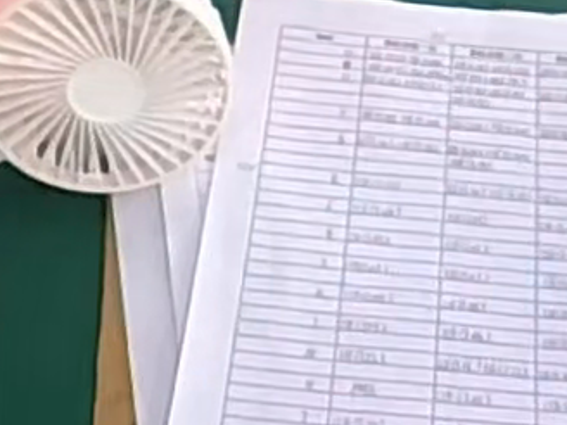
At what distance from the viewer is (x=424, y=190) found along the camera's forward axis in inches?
21.33

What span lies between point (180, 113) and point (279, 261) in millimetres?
77

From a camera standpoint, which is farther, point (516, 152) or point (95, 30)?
point (516, 152)

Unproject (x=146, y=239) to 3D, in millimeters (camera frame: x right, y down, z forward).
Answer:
(-60, 12, 527)

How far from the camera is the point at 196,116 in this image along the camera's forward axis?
51.5 centimetres

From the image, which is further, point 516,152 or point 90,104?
point 516,152

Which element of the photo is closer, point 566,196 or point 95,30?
point 95,30

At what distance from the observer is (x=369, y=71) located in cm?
57.8

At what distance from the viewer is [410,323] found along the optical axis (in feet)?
1.654

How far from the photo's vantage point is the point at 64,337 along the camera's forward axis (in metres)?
0.507

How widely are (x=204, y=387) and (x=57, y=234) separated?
0.105 m

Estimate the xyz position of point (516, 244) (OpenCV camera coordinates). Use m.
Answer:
(0.104, 0.014, 0.526)

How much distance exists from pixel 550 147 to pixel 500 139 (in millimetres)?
24

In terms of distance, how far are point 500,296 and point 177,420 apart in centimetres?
14.8

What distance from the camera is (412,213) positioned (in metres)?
0.537

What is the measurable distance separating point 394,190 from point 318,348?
87mm

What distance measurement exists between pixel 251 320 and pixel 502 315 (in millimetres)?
108

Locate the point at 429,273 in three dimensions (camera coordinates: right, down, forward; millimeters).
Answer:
(64, 27, 518)

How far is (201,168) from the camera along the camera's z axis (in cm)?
54.6

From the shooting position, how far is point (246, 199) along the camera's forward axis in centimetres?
53.7

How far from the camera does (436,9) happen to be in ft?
1.962
